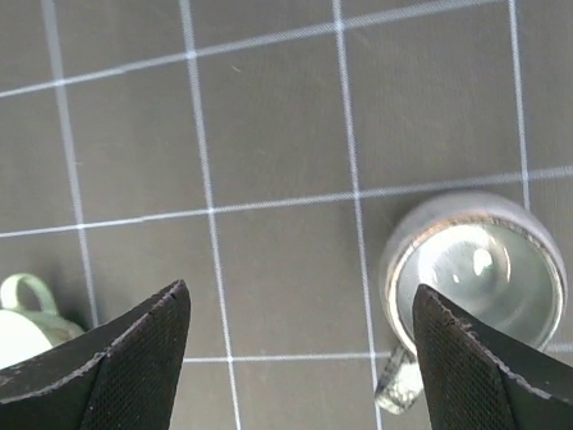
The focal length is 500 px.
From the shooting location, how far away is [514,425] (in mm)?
75

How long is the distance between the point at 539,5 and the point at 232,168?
0.215m

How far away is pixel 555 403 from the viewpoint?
6.5cm

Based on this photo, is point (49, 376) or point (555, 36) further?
point (555, 36)

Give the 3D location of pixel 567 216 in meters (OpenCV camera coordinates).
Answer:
(0.169, 0.001, 0.293)

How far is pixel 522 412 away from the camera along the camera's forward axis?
0.072 meters

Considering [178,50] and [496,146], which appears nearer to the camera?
[496,146]

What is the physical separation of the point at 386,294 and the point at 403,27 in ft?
0.565

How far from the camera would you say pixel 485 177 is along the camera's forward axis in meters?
0.305

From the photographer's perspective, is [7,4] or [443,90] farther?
[7,4]

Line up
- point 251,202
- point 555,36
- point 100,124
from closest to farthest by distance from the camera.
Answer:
1. point 555,36
2. point 251,202
3. point 100,124

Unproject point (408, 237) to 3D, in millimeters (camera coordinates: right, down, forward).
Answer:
(59, 11, 239)

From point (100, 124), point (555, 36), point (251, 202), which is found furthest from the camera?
point (100, 124)

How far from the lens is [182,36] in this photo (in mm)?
354

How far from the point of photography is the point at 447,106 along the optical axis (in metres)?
0.308

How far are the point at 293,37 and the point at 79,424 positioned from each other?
11.66 inches

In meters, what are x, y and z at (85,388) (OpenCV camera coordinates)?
(-0.032, 0.028, 0.080)

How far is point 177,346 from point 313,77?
0.236 metres

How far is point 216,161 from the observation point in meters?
0.353

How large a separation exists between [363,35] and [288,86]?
0.058 meters

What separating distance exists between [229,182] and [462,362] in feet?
0.875

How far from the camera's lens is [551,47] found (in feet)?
0.950

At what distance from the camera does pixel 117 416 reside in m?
0.093
